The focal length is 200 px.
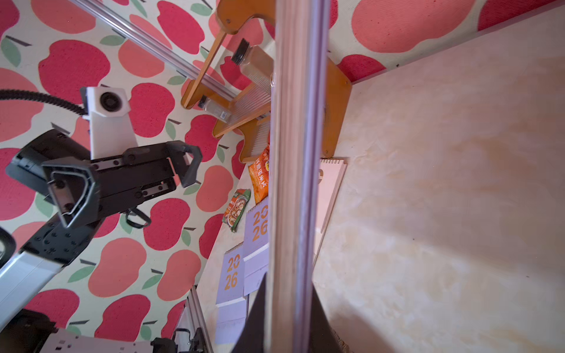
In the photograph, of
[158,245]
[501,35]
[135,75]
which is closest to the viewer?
[501,35]

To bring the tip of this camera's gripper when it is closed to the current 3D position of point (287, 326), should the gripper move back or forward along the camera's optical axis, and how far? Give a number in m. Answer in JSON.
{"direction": "back", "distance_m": 0.043}

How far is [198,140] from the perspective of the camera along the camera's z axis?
0.812 meters

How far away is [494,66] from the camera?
26.1 centimetres

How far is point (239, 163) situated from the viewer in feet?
2.978

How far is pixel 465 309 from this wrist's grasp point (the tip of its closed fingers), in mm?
227

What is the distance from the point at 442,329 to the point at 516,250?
0.339 ft

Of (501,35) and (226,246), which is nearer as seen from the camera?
(501,35)

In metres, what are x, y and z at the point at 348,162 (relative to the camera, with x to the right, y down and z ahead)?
(0.129, -0.015, 0.396)

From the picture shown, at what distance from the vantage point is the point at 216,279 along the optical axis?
2.196 ft

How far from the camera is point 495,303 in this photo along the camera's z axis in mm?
188

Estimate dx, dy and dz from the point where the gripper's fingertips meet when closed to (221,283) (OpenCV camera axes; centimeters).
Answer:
(-18.7, 26.6, 49.9)

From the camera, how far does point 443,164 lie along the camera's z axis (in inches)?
10.41

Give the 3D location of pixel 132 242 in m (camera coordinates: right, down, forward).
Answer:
(-0.540, 0.239, 0.706)

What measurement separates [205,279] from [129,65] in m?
0.761

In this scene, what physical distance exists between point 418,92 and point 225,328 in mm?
656

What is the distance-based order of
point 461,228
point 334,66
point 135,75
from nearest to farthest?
point 461,228 → point 334,66 → point 135,75

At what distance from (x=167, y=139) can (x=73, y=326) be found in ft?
2.079

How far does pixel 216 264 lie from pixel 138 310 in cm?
33.6

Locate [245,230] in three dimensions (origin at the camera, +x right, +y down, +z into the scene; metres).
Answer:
(-0.113, 0.165, 0.582)

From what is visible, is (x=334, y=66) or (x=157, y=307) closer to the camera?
(x=334, y=66)

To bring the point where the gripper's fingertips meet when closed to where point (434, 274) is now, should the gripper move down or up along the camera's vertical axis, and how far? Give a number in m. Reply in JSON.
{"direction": "down", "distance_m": 0.063}

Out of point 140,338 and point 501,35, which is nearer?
point 501,35

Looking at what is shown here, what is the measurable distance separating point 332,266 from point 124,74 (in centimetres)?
84.8

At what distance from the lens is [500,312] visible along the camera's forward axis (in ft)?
0.600

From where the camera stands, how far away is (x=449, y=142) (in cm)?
26.9

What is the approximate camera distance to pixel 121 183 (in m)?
0.224
